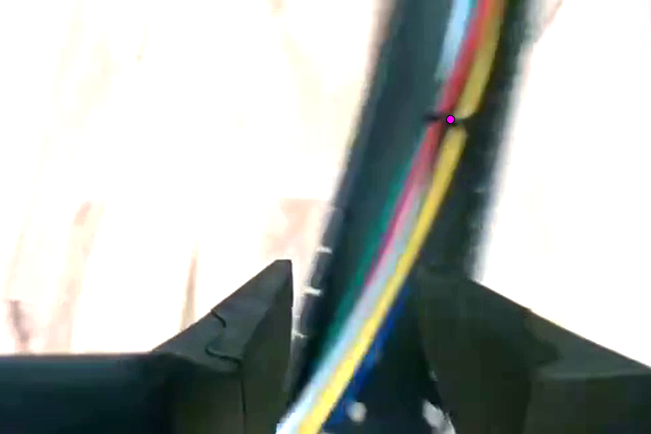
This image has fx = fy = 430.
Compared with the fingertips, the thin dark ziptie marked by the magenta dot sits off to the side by 4.8cm to the right.
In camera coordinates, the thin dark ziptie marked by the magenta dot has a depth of 18.7cm.
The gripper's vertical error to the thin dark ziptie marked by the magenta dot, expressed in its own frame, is 2.2cm up.
